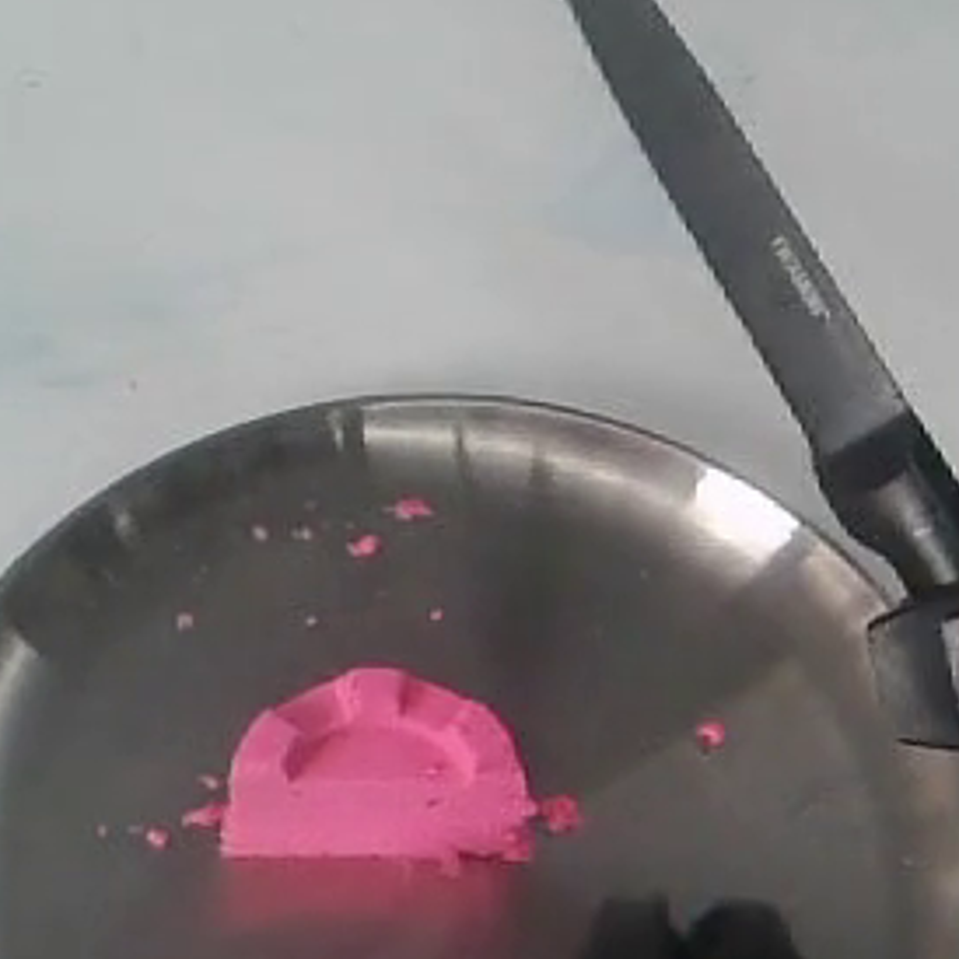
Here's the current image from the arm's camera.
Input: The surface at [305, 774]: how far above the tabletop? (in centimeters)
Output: 3.5 centimeters
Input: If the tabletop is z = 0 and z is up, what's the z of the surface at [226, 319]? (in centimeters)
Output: 0.0 centimeters
